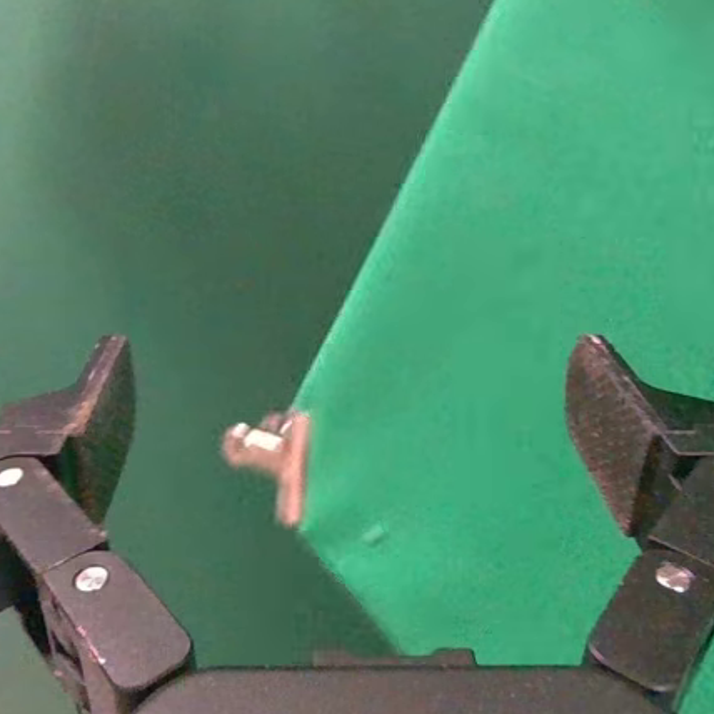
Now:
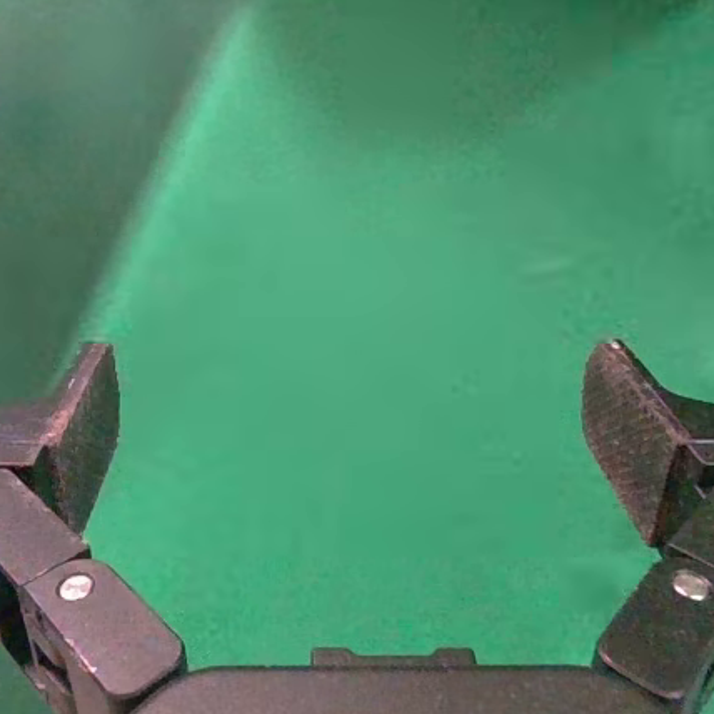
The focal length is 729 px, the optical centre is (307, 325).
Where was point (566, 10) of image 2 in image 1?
out of view
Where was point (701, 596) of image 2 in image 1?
on the gripper
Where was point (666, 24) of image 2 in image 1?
out of view
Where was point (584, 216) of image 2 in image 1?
out of view
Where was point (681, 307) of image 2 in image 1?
out of view
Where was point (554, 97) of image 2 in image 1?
out of view
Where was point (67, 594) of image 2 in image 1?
on the gripper
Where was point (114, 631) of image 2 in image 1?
on the gripper
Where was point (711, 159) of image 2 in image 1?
out of view
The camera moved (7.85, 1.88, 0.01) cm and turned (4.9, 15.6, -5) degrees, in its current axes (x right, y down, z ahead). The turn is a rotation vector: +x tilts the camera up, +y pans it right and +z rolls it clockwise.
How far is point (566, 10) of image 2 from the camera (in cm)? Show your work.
Match in image 1: out of view, so can't triangulate
Depth ~ 21.8 cm
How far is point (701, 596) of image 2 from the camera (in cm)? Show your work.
Match in image 1: it moves with the camera, so can't triangulate
Depth ~ 8.2 cm
